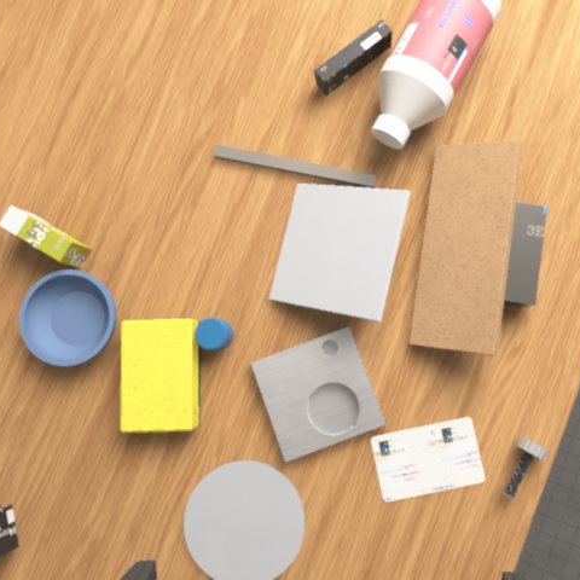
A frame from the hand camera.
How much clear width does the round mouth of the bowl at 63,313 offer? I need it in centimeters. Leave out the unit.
7.2
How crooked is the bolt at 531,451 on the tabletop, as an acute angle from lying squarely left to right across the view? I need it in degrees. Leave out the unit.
61
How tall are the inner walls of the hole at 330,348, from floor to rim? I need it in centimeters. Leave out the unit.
0.8
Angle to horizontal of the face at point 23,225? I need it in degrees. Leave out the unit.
0
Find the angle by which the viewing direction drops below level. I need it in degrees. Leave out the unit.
81
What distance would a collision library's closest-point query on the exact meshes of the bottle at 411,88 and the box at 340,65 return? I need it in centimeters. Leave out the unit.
1.0
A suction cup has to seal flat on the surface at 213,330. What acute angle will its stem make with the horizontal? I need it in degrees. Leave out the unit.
90
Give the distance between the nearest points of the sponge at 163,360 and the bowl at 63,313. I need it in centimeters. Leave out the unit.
0.7
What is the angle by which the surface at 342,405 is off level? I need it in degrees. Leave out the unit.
0
